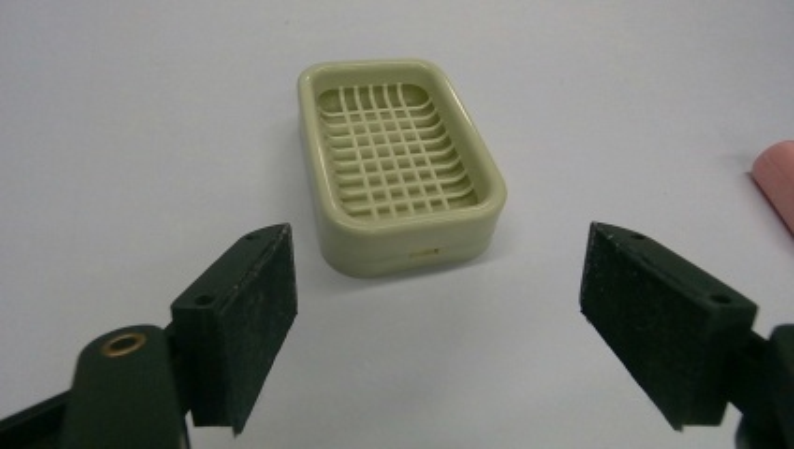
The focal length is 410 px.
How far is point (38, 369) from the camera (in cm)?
15.1
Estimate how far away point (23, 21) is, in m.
0.279
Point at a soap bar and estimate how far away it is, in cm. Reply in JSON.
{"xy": [772, 165], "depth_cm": 24.0}
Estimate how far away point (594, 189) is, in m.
0.238
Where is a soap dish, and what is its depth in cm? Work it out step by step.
Position in the image: (409, 191)
Endpoints: (309, 176), (486, 147)
Size in the image = √((486 - 309)² + (176 - 147)²) = 179 px
Physical size ≈ 8.9 cm
Depth = focal length · physical size / size in the image = 410 · 8.9 / 179 = 20.4 cm
